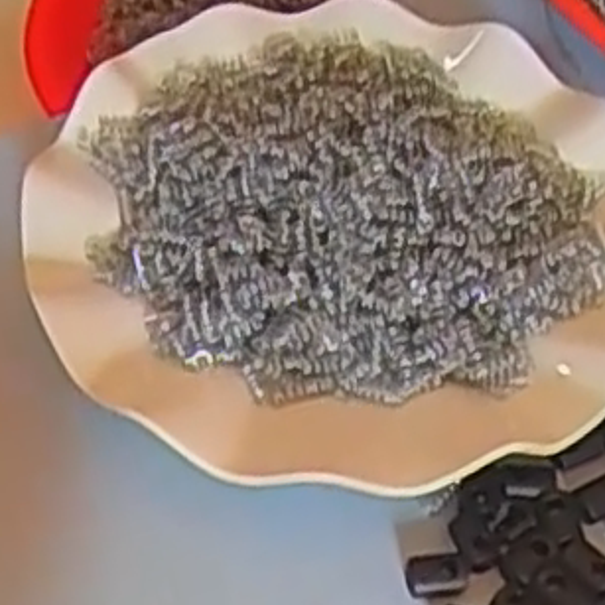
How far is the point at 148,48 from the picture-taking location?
0.40 m

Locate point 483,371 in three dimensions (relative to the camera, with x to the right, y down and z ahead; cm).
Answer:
(5.0, 1.9, 33.6)

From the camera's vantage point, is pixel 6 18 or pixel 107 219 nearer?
pixel 107 219

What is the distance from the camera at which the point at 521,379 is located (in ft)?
1.10

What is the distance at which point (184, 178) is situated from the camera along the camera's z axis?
0.37 metres

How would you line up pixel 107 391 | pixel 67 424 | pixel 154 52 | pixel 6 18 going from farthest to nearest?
pixel 6 18 > pixel 154 52 > pixel 67 424 > pixel 107 391

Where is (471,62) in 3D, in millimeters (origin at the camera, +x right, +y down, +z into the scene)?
(58, -81, 421)

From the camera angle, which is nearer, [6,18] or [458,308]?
[458,308]

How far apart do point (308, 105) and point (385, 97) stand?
0.02m

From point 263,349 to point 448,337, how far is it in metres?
0.05

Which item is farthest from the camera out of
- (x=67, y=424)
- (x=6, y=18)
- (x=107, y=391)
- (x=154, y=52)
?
(x=6, y=18)

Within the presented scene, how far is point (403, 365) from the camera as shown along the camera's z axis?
34.1cm

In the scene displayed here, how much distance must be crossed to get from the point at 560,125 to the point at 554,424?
11.4 cm

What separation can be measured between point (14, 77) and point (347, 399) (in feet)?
1.03

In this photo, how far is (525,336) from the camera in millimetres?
341

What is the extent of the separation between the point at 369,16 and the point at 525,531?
0.18m

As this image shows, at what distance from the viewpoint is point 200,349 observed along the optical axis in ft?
1.11

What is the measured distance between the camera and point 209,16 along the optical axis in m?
0.41

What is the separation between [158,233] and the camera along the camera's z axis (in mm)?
360

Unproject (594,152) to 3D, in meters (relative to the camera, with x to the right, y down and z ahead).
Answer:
(0.091, -0.046, 0.382)

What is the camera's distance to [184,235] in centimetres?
36.0

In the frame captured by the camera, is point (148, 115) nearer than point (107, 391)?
No

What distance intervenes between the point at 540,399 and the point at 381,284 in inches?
2.20
